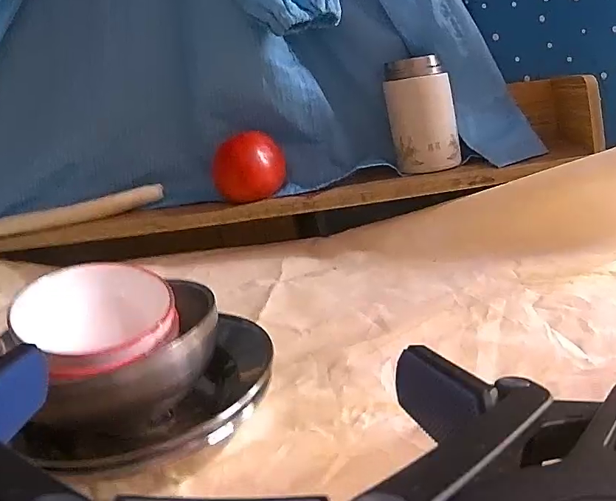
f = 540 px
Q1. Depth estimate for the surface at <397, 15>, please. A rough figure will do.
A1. 52 centimeters

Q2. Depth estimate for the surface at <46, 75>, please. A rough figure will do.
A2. 55 centimeters

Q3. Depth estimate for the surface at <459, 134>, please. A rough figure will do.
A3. 53 centimeters

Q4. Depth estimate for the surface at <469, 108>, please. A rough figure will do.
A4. 53 centimeters

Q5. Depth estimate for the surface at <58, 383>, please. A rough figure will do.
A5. 22 centimeters

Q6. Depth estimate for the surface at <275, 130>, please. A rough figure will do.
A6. 56 centimeters

